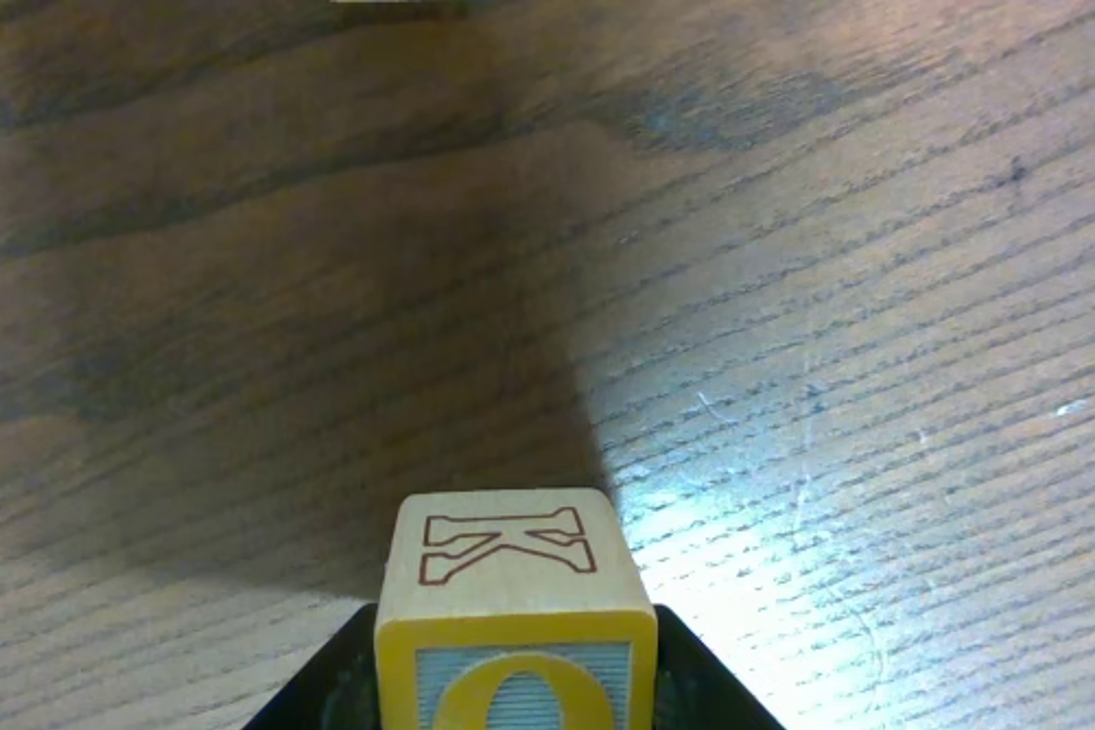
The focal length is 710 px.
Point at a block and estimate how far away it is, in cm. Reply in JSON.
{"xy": [516, 615], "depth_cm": 7.4}
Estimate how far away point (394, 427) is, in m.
0.097
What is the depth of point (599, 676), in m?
0.076
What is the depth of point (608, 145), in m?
0.088
